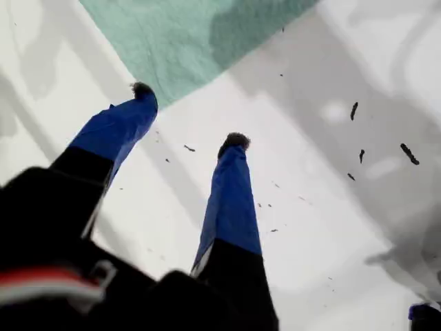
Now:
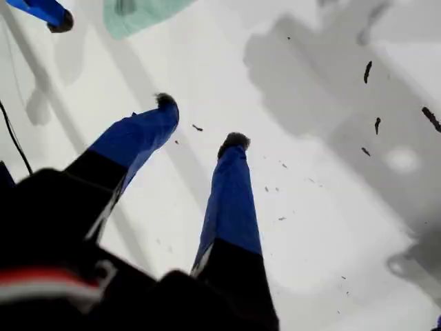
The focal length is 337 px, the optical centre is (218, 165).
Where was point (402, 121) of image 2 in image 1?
[384, 152]
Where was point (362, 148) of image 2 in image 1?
[348, 174]
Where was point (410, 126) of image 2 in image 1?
[391, 157]
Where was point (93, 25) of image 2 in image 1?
[67, 43]
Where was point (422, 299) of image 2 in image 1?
[397, 293]
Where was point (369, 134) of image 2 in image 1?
[354, 162]
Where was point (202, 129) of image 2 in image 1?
[194, 150]
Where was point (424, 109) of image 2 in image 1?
[402, 145]
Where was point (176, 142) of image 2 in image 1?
[167, 160]
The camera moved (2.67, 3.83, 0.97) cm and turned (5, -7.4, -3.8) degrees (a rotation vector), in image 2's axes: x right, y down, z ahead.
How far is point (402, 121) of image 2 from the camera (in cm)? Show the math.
Match in image 1: (384, 152)
Lens distortion: small
With the camera's turn undone = (384, 152) rotated by (-5, 7.4, 3.8) degrees = (442, 195)
Parallax in y = 195 - 121 = 74 px
Pixels from centre = 195 - 165 = 30 px
Depth = (focal length × move down - pixels from centre × move ahead) / parallax = (337 × 3.83 - 30 × 0.97) / 74 = (1290.71 - 29.1) / 74 = 1261.61 / 74 = 17.0 cm
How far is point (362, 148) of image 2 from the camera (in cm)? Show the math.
Match in image 1: (348, 174)
Lens distortion: small
With the camera's turn undone = (348, 174) rotated by (-5, 7.4, 3.8) degrees = (400, 216)
Parallax in y = 216 - 148 = 68 px
Pixels from centre = 216 - 165 = 51 px
Depth = (focal length × move down - pixels from centre × move ahead) / parallax = (337 × 3.83 - 51 × 0.97) / 68 = (1290.71 - 49.47) / 68 = 1241.24 / 68 = 18.3 cm
